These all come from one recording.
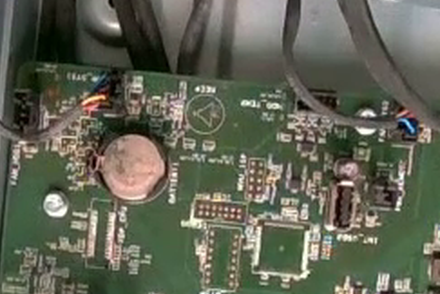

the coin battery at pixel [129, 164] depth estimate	0.22 meters
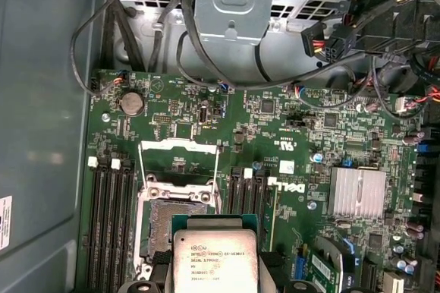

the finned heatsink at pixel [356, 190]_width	0.05 meters
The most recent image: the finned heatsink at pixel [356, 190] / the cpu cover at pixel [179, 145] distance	0.16 meters
